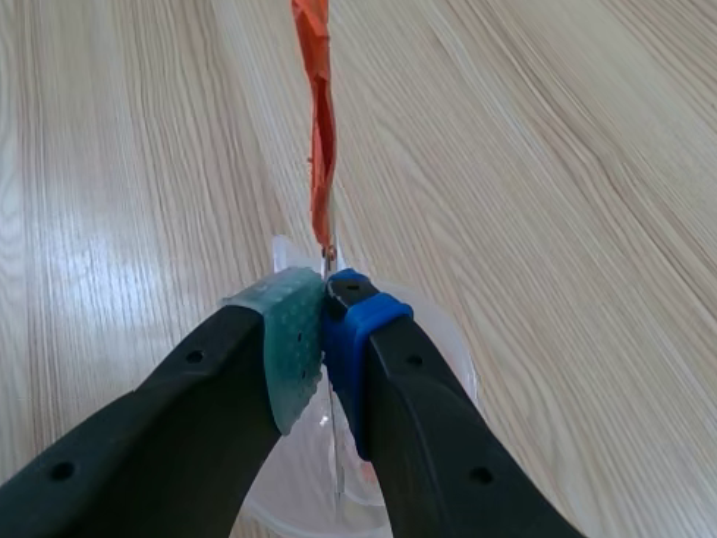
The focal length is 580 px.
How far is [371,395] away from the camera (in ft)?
0.332

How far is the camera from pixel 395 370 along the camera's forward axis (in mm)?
90

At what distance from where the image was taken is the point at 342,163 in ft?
1.201

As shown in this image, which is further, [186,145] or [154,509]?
[186,145]

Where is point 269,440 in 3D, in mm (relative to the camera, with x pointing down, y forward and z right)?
(32, 107, -17)

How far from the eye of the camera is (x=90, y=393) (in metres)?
0.318

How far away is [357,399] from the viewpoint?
0.107 m

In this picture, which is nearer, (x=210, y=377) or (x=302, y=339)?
(x=210, y=377)

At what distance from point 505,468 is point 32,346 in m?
0.344

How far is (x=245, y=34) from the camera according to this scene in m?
0.438

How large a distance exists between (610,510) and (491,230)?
0.507 feet

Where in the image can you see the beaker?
(449, 354)

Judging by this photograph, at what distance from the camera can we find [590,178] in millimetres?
328

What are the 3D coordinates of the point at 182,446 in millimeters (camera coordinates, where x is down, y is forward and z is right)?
(24, 78, -24)

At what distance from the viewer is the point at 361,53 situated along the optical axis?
41.1cm

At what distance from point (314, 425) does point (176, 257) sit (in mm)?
142

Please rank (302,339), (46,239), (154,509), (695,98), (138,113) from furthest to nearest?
(138,113), (46,239), (695,98), (302,339), (154,509)

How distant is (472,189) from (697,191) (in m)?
0.124
